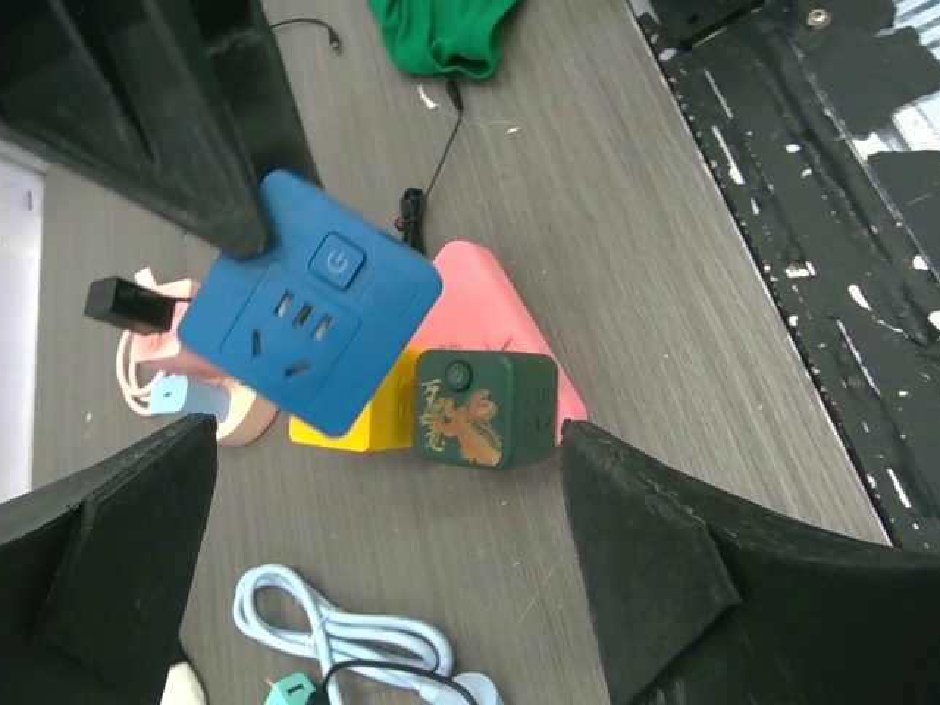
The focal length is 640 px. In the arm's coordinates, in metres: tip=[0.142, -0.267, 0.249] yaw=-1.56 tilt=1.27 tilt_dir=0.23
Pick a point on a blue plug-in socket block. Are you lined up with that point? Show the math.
Blue plug-in socket block: pixel (304, 315)
Spot straight below the gripper: (653, 506)
Gap right in the image ≈ -0.033 m
Gap up in the image ≈ 0.039 m
Image right, in the arm's axes = (cos(yaw), sin(yaw)) = (cos(-1.56), sin(-1.56)) = (0.011, -1.000)
Image up, in the arm's axes = (-sin(yaw), cos(yaw)) = (1.000, 0.011)
Move = gap right × image right + gap up × image up = -0.033 × (0.011, -1.000) + 0.039 × (1.000, 0.011) = (0.039, 0.033) m
New position = tip + move = (0.142, -0.267) + (0.039, 0.033) = (0.181, -0.234) m
Distance to move = √(0.039² + 0.033²) = 0.051 m
Lined up (within 0.02 m)? 0.051 ≥ 0.02, so no
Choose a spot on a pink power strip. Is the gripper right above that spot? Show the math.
Pink power strip: pixel (478, 293)
Spot straight below the gripper: (653, 506)
Gap right in the image ≈ -0.071 m
Gap up in the image ≈ 0.123 m
Image right, in the arm's axes = (cos(yaw), sin(yaw)) = (cos(-1.56), sin(-1.56)) = (0.011, -1.000)
Image up, in the arm's axes = (-sin(yaw), cos(yaw)) = (1.000, 0.011)
Move = gap right × image right + gap up × image up = -0.071 × (0.011, -1.000) + 0.123 × (1.000, 0.011) = (0.122, 0.072) m
New position = tip + move = (0.142, -0.267) + (0.122, 0.072) = (0.264, -0.195) m
Distance to move = √(0.122² + 0.072²) = 0.142 m
Lined up (within 0.02 m)? 0.142 ≥ 0.02, so no
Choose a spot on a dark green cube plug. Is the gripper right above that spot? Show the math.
Dark green cube plug: pixel (486, 389)
Spot straight below the gripper: (653, 506)
Gap right in the image ≈ -0.045 m
Gap up in the image ≈ 0.049 m
Image right, in the arm's axes = (cos(yaw), sin(yaw)) = (cos(-1.56), sin(-1.56)) = (0.011, -1.000)
Image up, in the arm's axes = (-sin(yaw), cos(yaw)) = (1.000, 0.011)
Move = gap right × image right + gap up × image up = -0.045 × (0.011, -1.000) + 0.049 × (1.000, 0.011) = (0.049, 0.046) m
New position = tip + move = (0.142, -0.267) + (0.049, 0.046) = (0.191, -0.221) m
Distance to move = √(0.049² + 0.046²) = 0.067 m
Lined up (within 0.02 m)? 0.067 ≥ 0.02, so no
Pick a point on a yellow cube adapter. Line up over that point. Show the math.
Yellow cube adapter: pixel (378, 432)
Spot straight below the gripper: (653, 506)
Gap right in the image ≈ -0.118 m
Gap up in the image ≈ 0.040 m
Image right, in the arm's axes = (cos(yaw), sin(yaw)) = (cos(-1.56), sin(-1.56)) = (0.011, -1.000)
Image up, in the arm's axes = (-sin(yaw), cos(yaw)) = (1.000, 0.011)
Move = gap right × image right + gap up × image up = -0.118 × (0.011, -1.000) + 0.040 × (1.000, 0.011) = (0.039, 0.118) m
New position = tip + move = (0.142, -0.267) + (0.039, 0.118) = (0.181, -0.149) m
Distance to move = √(0.039² + 0.118²) = 0.124 m
Already lined up (within 0.02 m)? 0.124 ≥ 0.02, so no
